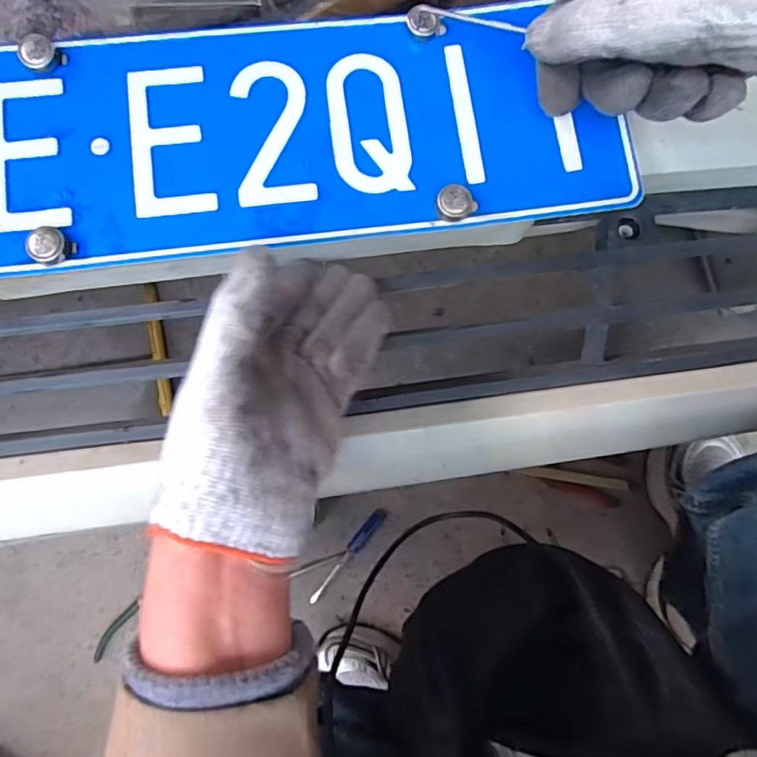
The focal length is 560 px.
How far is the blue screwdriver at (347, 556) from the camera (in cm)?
66.0
